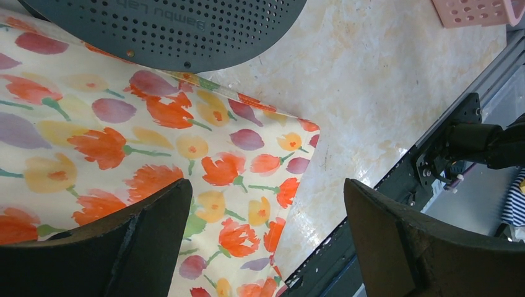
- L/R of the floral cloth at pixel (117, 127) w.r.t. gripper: left
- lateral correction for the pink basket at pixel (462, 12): right
